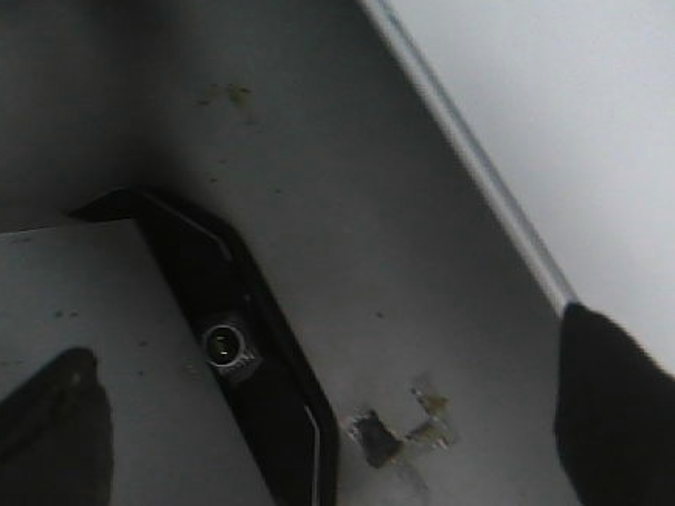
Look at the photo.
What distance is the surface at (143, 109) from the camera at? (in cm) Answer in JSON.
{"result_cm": 118}
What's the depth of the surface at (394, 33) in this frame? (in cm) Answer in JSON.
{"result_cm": 45}
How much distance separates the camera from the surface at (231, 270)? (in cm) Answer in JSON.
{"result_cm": 103}
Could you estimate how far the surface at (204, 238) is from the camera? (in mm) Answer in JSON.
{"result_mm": 1033}
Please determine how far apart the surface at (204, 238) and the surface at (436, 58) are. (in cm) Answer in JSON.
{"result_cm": 66}
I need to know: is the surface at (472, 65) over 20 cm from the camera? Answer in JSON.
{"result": true}
